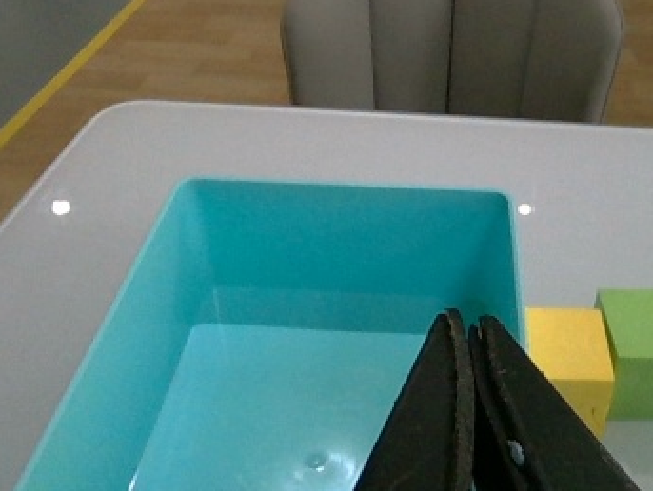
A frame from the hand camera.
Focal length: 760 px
- estimated depth of point x=573, y=383: 18 in
- depth at point x=128, y=446: 19 in
- point x=155, y=427 depth from viewpoint: 21 in
- point x=499, y=432-point x=621, y=278 closer to camera: point x=499, y=432
- point x=212, y=391 camera distance: 21 in
